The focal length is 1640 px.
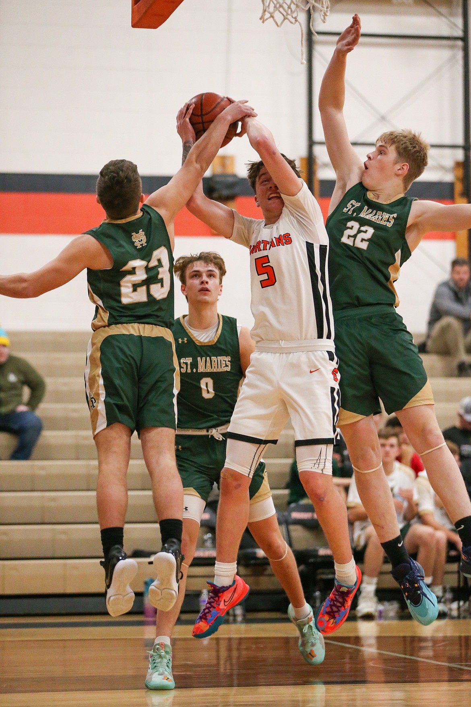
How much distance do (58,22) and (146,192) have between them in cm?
273

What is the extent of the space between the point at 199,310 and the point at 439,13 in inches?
653

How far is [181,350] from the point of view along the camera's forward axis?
405 inches

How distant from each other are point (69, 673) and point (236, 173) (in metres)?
15.8

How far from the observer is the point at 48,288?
783 cm

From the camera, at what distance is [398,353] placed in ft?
28.0

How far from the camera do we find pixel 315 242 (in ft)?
27.9

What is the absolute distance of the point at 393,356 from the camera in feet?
28.0

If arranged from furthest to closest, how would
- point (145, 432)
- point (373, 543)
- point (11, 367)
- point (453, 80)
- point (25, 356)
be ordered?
point (453, 80) > point (25, 356) > point (11, 367) > point (373, 543) > point (145, 432)

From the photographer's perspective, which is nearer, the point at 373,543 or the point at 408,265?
the point at 373,543

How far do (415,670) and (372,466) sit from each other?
3.67ft

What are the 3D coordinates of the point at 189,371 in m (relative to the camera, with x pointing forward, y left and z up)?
(10.16, 0.28, -0.11)

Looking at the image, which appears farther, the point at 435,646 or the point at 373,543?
the point at 373,543

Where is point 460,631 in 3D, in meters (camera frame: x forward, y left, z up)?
(12.40, -1.70, -2.09)

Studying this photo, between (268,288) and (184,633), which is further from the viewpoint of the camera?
(184,633)

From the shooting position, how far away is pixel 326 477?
8234 mm

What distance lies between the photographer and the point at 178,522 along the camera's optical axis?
7.86m

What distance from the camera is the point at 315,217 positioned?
28.0 feet

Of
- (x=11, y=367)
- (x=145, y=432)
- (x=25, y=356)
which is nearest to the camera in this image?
(x=145, y=432)

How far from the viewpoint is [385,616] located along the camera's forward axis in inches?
575

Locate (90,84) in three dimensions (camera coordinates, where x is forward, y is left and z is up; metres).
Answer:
(23.78, 2.09, 3.88)

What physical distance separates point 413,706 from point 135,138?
58.1ft

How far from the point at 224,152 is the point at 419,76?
3.69 m
